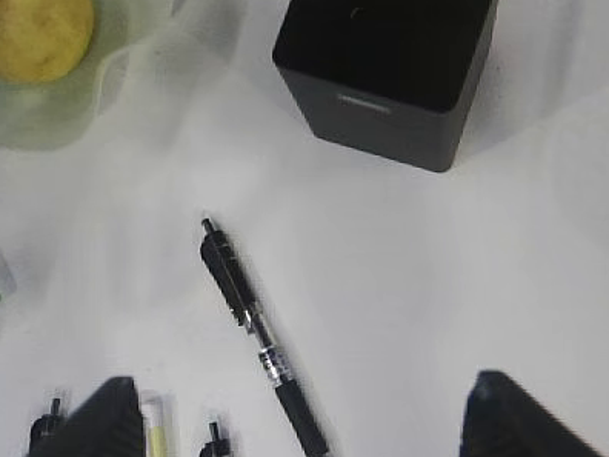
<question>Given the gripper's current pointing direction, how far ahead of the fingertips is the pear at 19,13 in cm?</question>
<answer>28.9</answer>
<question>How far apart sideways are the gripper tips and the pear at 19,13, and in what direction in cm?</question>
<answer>left: 13.1</answer>
